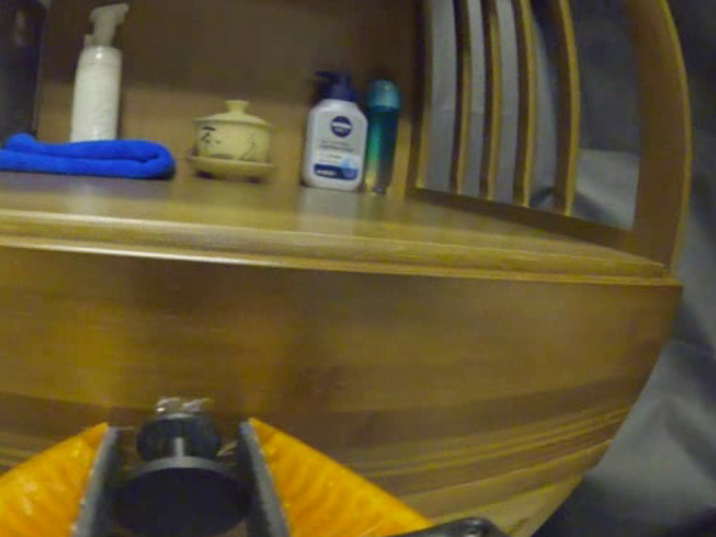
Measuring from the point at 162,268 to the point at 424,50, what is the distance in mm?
512

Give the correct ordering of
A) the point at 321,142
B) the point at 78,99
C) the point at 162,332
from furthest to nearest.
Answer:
the point at 321,142
the point at 78,99
the point at 162,332

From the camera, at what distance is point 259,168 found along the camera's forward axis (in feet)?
1.505

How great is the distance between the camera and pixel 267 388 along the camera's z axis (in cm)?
13.3

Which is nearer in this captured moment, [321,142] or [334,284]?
[334,284]

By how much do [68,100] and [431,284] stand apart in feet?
1.626

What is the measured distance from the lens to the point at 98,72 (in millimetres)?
391

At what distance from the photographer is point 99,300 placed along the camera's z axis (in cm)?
10.8

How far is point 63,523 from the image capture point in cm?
6.7

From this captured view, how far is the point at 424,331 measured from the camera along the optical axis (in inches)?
5.85

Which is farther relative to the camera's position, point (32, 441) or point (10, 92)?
point (10, 92)

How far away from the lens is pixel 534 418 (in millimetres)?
190

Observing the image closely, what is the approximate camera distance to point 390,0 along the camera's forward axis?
1.781 feet

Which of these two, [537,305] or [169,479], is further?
[537,305]

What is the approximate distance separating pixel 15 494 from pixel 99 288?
0.066m

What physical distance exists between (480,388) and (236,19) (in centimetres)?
55.1

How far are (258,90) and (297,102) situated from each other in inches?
2.00

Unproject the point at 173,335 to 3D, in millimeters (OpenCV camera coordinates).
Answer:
(-49, 22, 118)

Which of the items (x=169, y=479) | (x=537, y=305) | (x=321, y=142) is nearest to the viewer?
(x=169, y=479)

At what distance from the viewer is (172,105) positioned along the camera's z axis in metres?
0.484

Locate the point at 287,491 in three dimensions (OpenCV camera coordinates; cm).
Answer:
(-1.2, 6.1, 9.8)

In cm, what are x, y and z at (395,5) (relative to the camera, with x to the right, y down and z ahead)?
(9.1, -40.4, 54.3)

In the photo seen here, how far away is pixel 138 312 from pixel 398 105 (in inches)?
19.82
